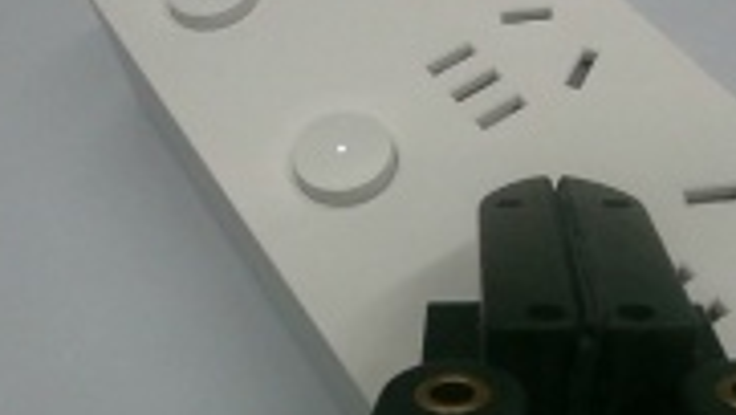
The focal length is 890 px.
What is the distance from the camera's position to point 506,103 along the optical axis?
129 mm

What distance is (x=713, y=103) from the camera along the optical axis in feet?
0.404

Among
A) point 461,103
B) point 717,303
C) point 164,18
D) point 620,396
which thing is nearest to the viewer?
point 620,396

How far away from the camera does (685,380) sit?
73 mm

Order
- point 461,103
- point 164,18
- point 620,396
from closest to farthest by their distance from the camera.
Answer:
point 620,396
point 461,103
point 164,18

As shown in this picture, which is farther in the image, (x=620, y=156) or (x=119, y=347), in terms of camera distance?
(x=119, y=347)

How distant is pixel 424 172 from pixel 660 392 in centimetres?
5.6

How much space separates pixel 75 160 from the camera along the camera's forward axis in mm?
181

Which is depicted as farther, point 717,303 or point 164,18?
point 164,18

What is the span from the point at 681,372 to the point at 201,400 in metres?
0.091

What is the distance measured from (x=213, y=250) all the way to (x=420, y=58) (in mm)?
53

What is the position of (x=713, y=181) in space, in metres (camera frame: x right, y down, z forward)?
(0.047, -0.004, 0.116)

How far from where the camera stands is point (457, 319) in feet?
0.304

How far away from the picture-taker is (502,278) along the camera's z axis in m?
0.085

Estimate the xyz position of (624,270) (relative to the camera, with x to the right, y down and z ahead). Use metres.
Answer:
(0.025, 0.006, 0.084)

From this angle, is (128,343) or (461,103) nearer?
(461,103)

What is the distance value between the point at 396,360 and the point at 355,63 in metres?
0.050

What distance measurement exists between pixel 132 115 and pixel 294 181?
0.070 metres

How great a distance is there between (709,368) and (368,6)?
0.291 feet

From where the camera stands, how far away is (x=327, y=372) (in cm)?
13.0

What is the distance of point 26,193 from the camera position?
0.178 m

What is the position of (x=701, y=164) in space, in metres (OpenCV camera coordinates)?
(0.046, -0.006, 0.118)

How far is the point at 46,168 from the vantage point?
0.181 meters
